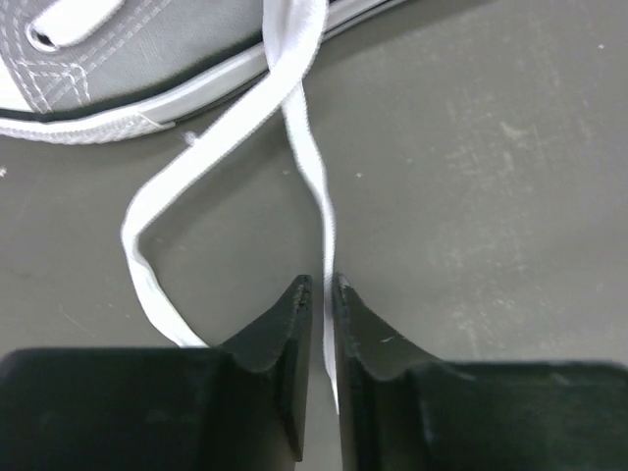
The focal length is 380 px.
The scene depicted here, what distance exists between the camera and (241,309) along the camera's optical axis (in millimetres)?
161

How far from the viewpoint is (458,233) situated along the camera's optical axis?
14.1cm

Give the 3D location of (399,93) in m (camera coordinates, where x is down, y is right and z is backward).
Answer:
(-0.050, 0.029, -0.135)

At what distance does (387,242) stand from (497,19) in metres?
0.084

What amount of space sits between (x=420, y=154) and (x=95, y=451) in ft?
0.425

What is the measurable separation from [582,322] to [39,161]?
8.94 inches

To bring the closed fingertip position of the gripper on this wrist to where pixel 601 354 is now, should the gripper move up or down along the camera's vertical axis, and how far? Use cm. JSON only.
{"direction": "down", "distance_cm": 2.5}

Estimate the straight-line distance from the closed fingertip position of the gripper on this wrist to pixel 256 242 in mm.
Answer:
31

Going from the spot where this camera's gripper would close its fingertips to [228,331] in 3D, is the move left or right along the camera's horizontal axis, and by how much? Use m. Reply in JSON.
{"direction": "left", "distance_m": 0.040}

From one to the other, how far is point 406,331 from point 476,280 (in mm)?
33

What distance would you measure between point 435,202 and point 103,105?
0.118 metres

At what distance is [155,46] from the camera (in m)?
0.114

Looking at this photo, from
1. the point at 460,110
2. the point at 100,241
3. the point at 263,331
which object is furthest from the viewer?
the point at 100,241

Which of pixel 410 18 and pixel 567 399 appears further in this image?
pixel 410 18

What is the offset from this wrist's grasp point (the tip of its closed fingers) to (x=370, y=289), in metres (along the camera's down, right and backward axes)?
(0.002, 0.019, -0.001)

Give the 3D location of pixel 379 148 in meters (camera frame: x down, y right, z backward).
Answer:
(-0.032, 0.022, -0.140)

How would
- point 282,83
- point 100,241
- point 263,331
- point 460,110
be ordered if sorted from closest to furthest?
point 263,331 < point 282,83 < point 460,110 < point 100,241

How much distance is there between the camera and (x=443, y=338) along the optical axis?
0.491 feet

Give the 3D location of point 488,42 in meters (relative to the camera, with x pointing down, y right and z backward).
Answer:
(-0.065, 0.057, -0.128)

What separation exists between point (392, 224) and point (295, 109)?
0.055 meters

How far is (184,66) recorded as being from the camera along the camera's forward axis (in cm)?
11.8

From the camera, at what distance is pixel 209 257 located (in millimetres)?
158

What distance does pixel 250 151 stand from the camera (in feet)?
0.483

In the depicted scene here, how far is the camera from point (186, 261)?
0.526 ft

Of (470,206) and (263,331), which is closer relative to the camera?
(263,331)

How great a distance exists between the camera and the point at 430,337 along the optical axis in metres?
0.150
